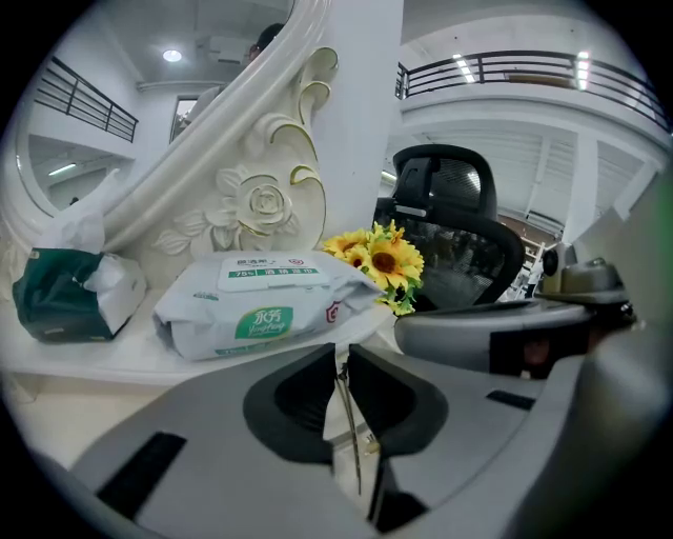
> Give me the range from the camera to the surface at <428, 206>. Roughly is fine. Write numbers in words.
Thirty-two centimetres.
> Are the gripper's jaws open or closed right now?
The jaws look nearly closed, with just a narrow gap between their tips.
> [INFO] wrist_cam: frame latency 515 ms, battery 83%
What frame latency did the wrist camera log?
515 ms
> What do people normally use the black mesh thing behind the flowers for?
It is a chair, normally used for sitting on, often at a desk.
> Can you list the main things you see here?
Wipes pack, green tissue pack, yellow flowers, black mesh chair, ornate white mirror frame, railing, gripper
